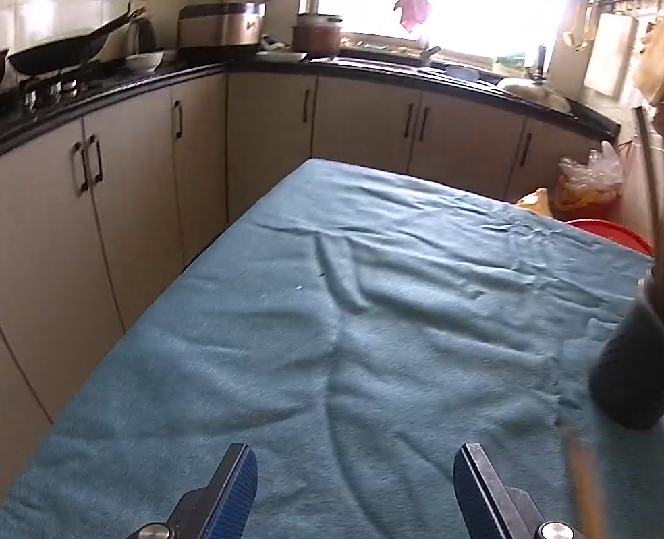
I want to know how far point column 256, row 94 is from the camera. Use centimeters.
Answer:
147.9cm
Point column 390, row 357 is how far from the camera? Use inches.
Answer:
10.9in
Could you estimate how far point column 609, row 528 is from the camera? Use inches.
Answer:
6.6in
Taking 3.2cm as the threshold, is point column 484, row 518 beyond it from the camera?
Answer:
yes
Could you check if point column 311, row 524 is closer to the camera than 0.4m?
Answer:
yes
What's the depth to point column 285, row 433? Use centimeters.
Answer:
21.7cm
